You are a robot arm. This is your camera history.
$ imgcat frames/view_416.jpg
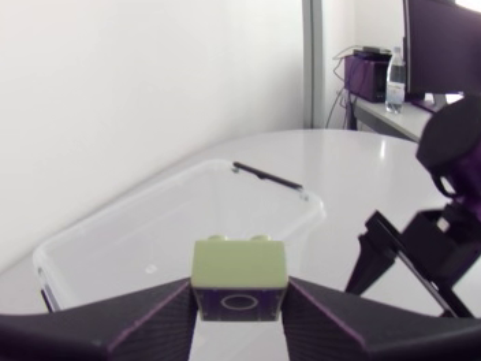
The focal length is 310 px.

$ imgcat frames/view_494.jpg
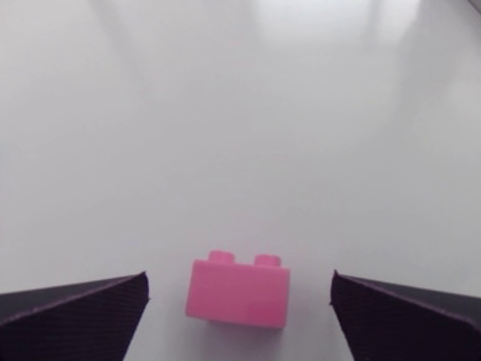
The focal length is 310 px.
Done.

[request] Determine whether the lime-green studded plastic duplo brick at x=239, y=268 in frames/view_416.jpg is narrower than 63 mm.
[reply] Yes
